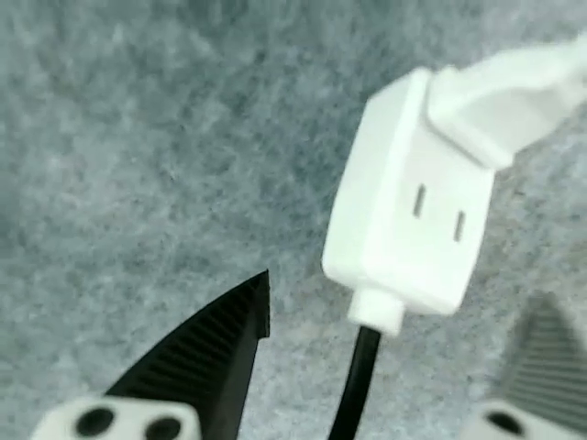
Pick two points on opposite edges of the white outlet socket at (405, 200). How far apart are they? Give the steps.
Actual size ≈ 3.4 cm
Edge pixels: (341, 180), (484, 225)
Size in pixels = √((484 − 341)² + (225 − 180)²) = 150 px
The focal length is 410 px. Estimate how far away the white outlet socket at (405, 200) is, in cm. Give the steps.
Distance from the camera = focal length × actual size ÷ size in pixels = 410 × 3.4 ÷ 150 = 9.3 cm
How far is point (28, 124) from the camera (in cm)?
10.1
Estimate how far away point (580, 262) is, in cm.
13.7
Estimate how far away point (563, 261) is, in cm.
13.6
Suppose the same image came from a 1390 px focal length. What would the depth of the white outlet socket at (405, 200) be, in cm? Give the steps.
Distance from the camera = focal length × actual size ÷ size in pixels = 1390 × 3.4 ÷ 150 = 31.5 cm
